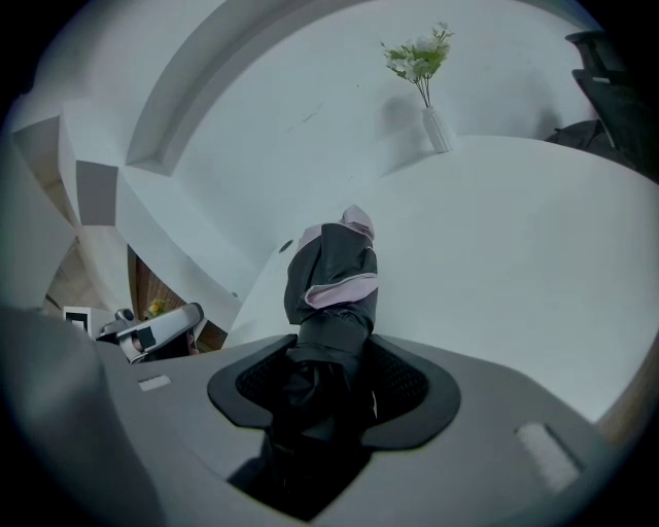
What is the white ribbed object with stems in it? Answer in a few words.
A white vase
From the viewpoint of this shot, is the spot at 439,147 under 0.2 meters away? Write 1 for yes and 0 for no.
0
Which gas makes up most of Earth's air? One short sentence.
Nitrogen makes up most of Earth's air.
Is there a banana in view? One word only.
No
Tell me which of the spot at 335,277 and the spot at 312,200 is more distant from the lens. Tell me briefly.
Looks like the spot at 312,200.
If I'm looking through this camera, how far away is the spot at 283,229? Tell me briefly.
Depth: 0.600 meters.
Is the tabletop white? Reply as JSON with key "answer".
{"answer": "yes"}
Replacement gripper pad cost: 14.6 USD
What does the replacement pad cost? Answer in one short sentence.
The replacement gripper pad costs 14.6 USD.
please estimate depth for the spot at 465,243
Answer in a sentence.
Its depth is about 0.132 meters.
